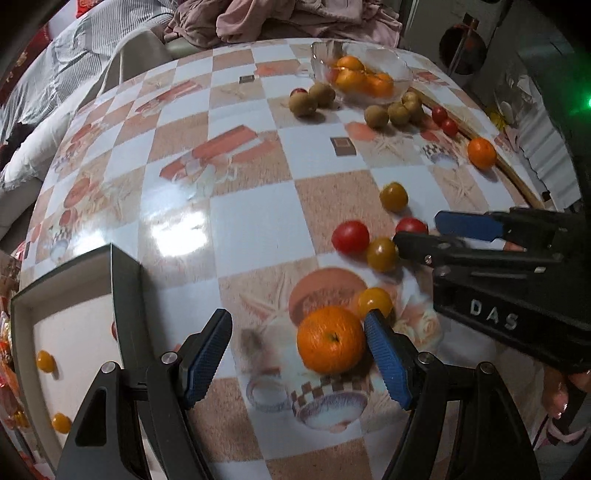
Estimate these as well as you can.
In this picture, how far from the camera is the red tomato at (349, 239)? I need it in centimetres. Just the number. 13.8
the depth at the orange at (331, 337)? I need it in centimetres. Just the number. 10.6
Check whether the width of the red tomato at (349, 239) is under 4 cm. yep
